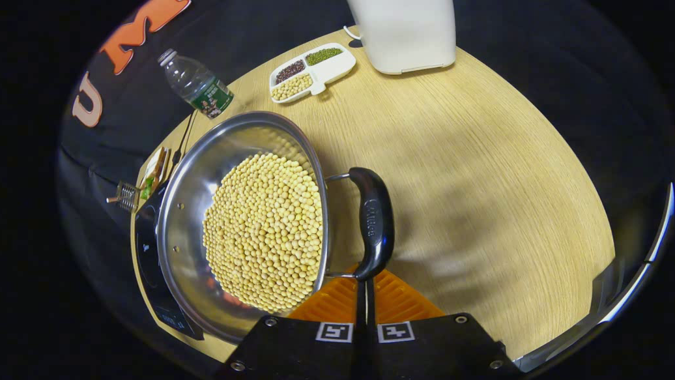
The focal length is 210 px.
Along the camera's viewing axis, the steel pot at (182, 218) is twenty-five centimetres out.
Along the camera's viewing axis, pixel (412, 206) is seventeen centimetres out.
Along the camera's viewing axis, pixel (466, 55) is twenty-two centimetres out.
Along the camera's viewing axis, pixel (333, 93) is twenty-seven centimetres out.
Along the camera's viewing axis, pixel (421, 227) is seventeen centimetres out.
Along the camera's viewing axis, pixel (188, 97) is twenty-three centimetres out.
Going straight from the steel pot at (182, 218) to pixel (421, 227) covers thirty-one centimetres.
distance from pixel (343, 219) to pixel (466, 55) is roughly thirty-three centimetres
